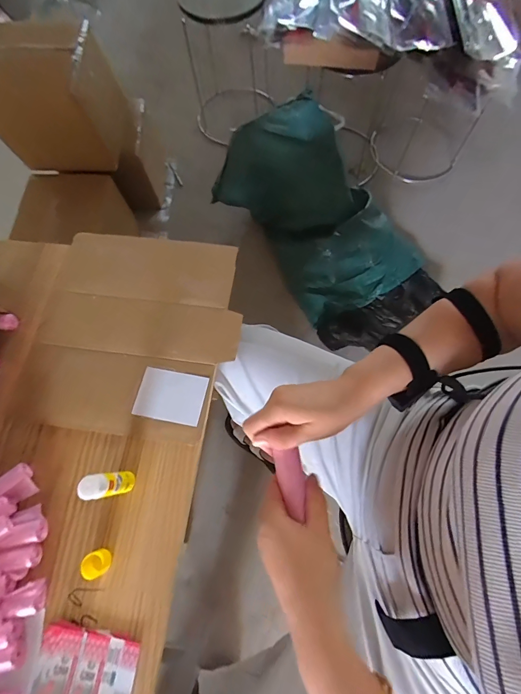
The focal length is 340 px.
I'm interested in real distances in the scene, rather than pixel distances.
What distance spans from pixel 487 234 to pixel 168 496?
5.740 ft

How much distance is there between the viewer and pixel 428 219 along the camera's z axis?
4.770 ft

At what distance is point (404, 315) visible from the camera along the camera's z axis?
43.22 inches

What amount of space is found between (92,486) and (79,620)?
0.661 ft

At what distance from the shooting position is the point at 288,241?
1.177m

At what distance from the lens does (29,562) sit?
1.605 feet

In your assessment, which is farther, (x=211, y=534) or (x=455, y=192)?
(x=455, y=192)

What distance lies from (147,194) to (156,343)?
850 mm

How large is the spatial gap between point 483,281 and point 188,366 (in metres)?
0.438

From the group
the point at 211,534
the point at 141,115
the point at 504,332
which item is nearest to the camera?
the point at 504,332

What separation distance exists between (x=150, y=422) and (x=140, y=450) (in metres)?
0.046

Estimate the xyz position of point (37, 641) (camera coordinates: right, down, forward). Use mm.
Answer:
(-294, 387, 475)

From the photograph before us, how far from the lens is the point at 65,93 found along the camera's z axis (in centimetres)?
95.2

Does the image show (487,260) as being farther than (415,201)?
Yes

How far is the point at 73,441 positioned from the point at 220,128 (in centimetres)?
146.8

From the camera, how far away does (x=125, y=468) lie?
54.0cm

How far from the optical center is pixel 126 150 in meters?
1.086

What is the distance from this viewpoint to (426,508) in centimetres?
35.0

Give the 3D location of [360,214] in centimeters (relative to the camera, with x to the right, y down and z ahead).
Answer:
(32.4, -42.7, 106.1)

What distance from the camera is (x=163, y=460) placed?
544 millimetres

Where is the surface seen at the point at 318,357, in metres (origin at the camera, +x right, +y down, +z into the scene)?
(0.098, 0.015, 0.561)

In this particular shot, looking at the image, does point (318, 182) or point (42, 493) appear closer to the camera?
point (42, 493)

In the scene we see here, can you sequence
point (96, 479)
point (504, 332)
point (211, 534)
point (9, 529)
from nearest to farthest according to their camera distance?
point (504, 332) → point (96, 479) → point (9, 529) → point (211, 534)
